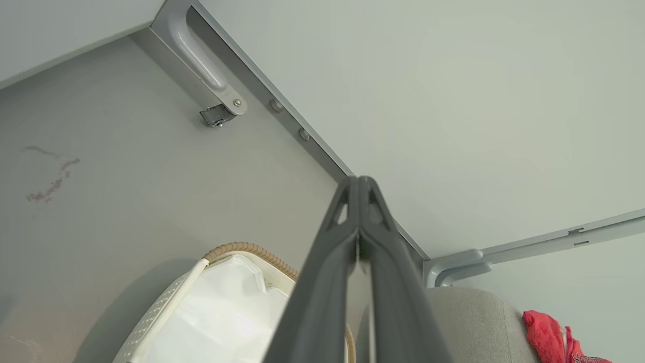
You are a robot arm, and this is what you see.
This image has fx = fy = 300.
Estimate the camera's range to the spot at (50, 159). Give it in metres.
0.424
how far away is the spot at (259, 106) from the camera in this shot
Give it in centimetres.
74.5
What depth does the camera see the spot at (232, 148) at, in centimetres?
64.3
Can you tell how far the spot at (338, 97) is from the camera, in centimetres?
65.3
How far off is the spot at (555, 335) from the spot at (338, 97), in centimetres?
63.3
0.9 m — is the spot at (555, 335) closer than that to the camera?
Yes
